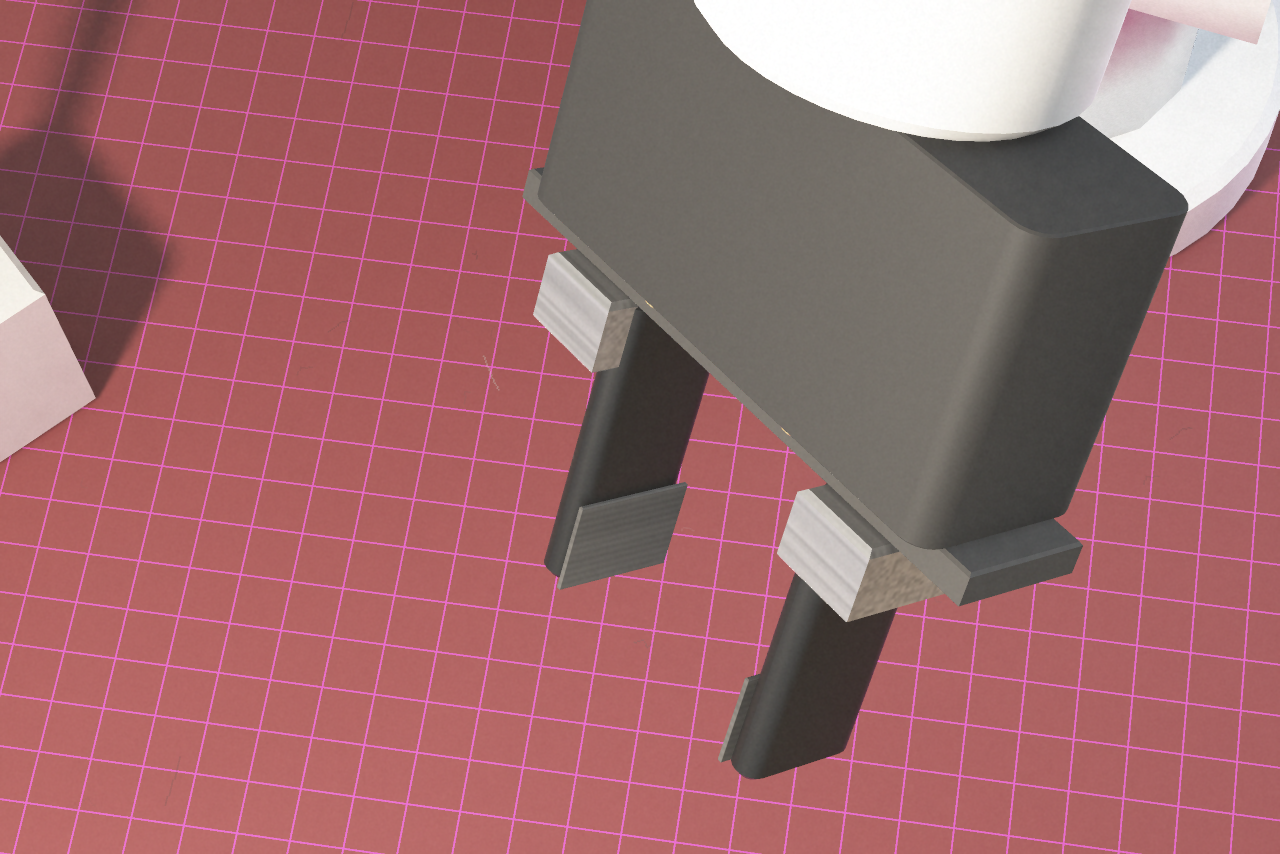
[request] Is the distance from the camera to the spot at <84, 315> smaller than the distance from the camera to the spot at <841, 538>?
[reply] No
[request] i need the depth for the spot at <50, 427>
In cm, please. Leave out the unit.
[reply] 83.9
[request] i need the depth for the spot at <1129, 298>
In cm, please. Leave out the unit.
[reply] 38.1
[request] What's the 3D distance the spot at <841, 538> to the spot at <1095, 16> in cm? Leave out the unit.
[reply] 8.2
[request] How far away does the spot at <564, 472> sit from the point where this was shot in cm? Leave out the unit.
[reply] 83.1
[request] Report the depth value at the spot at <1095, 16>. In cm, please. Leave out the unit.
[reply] 37.3
